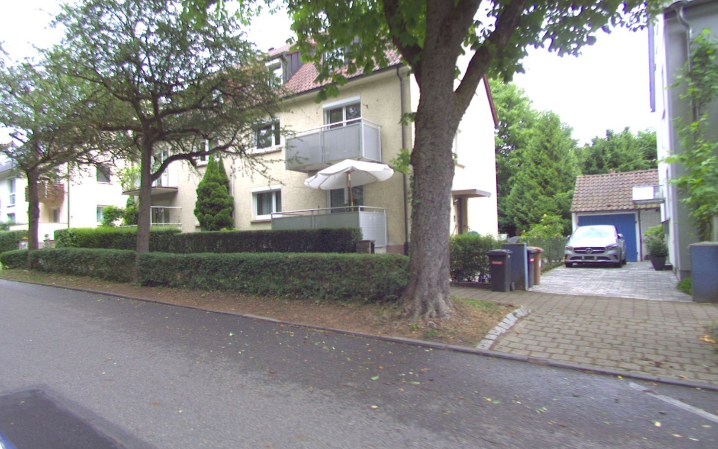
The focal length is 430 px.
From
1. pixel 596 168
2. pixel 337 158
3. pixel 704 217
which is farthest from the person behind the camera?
pixel 596 168

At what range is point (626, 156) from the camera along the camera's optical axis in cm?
3200

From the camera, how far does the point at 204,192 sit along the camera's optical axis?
62.2 ft

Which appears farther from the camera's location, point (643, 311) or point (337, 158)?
point (337, 158)

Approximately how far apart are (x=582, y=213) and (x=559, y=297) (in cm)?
1369

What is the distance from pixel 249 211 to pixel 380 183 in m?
6.75

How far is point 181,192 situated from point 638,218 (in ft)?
71.1

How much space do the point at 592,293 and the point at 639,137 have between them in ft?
96.1

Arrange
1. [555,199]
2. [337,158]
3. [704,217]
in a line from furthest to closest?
[555,199]
[337,158]
[704,217]

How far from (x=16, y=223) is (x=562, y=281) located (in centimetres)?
3923

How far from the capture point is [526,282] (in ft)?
32.5

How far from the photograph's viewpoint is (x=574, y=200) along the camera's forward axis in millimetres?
24146

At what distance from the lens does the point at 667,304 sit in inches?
321

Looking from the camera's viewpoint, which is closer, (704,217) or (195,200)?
(704,217)

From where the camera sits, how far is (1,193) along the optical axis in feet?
117

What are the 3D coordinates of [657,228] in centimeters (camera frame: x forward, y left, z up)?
(1660, -1100, -15)

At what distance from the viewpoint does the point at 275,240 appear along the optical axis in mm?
14025

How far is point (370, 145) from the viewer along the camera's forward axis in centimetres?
1470

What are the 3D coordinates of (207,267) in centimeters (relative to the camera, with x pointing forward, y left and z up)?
(1015, 364, -99)

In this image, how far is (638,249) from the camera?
19765mm

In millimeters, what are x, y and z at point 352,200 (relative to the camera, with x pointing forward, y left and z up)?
(16162, 242, 886)

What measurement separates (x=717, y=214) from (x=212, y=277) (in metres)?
10.9

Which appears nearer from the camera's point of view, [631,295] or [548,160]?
[631,295]
